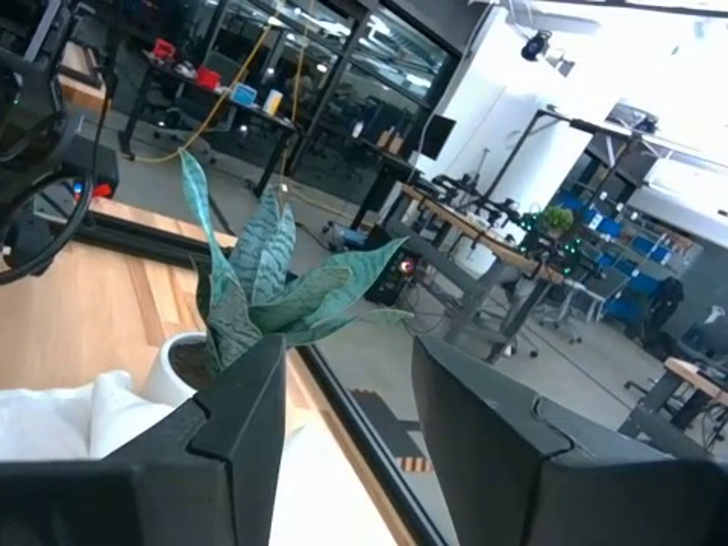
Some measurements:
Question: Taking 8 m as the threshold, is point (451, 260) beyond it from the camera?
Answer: No.

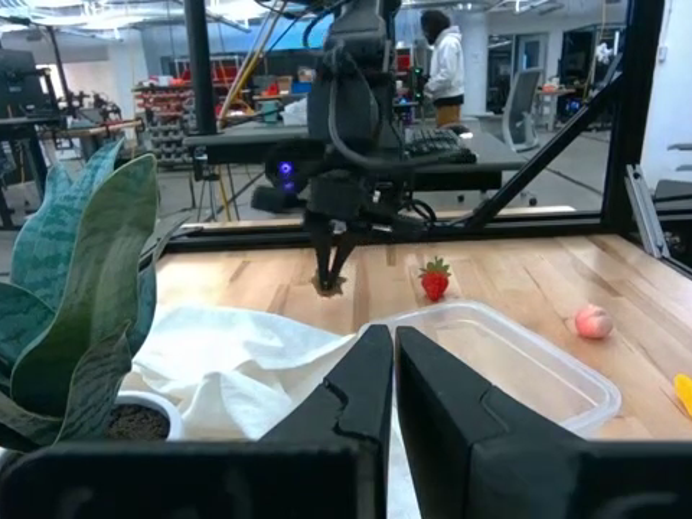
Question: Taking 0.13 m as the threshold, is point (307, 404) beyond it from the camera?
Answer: No.

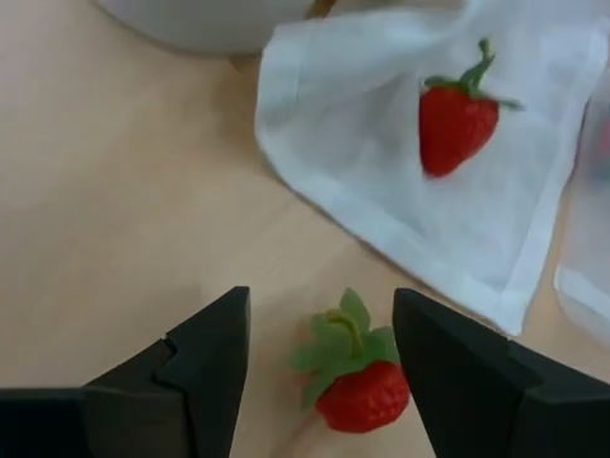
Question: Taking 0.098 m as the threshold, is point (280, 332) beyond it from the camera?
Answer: Yes.

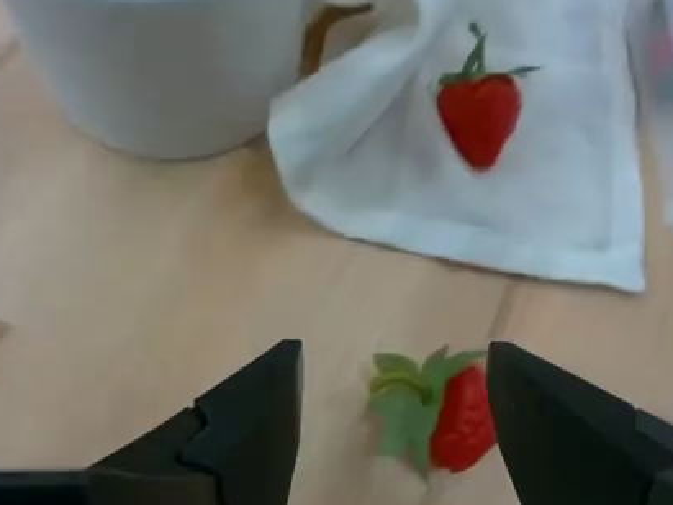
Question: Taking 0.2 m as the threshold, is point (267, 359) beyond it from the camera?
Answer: No.

